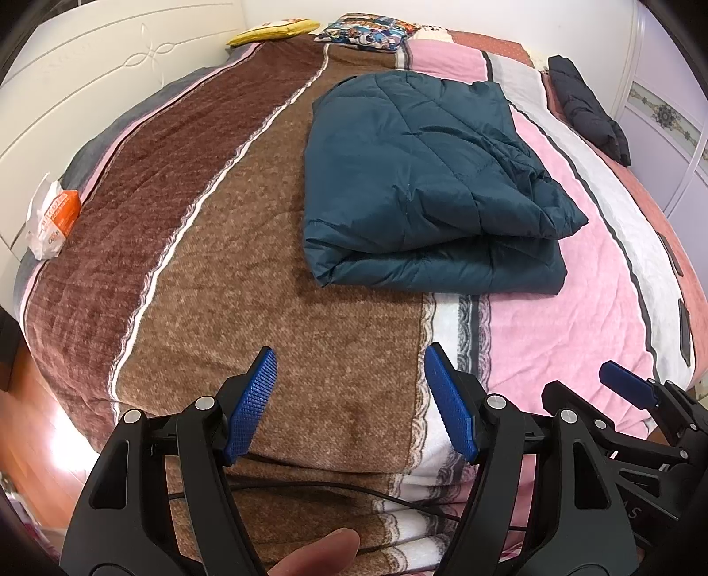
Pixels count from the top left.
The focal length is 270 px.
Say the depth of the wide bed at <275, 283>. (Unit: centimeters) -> I'd estimate 24.8 centimeters.
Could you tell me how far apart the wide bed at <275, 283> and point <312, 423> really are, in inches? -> That's roughly 5.1 inches.
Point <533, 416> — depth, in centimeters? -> 7.0 centimeters, roughly.
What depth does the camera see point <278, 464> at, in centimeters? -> Close to 17.8 centimeters.
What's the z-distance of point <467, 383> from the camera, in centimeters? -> The depth is 8.6 centimeters.
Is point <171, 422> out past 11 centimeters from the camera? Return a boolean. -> false
